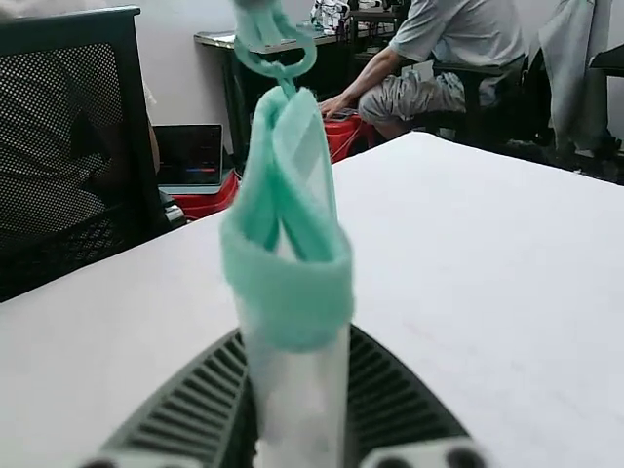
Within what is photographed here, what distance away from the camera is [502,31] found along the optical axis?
1658 mm

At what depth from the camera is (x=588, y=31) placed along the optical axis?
142.7 centimetres

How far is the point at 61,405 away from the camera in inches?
12.02

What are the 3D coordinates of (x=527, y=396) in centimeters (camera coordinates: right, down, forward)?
(14.2, 10.7, 29.1)

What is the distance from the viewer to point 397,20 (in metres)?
2.064

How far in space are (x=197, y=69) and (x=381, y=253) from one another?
234.5 centimetres

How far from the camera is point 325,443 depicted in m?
0.101

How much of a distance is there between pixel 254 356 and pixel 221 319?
278 millimetres

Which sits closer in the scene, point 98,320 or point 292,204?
point 292,204

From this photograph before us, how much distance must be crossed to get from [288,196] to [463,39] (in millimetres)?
1877

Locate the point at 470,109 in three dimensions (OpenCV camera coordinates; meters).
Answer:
(0.643, -0.505, 1.802)

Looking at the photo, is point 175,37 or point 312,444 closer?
point 312,444

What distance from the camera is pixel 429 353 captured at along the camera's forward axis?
0.324 metres

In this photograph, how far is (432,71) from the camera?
1805 mm

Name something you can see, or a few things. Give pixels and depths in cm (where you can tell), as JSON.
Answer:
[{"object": "black mesh chair", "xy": [68, 146]}, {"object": "teal ring", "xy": [278, 54]}, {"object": "pouch", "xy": [288, 245], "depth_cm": 9.3}]

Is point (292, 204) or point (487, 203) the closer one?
point (292, 204)

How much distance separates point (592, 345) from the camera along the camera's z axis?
0.324 meters

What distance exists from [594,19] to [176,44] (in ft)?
6.233
